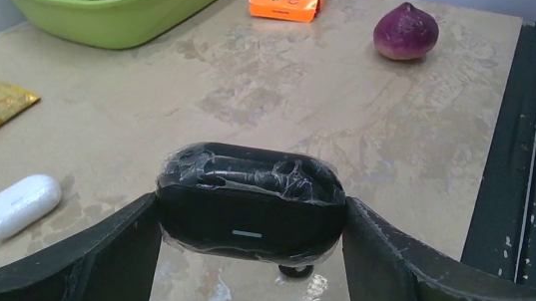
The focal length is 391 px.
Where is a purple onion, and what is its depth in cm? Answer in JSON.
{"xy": [405, 31], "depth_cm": 44.8}
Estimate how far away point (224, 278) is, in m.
0.282
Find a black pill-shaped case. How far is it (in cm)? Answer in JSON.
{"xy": [250, 202], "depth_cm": 12.6}
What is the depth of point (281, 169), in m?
0.129
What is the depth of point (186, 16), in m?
0.590
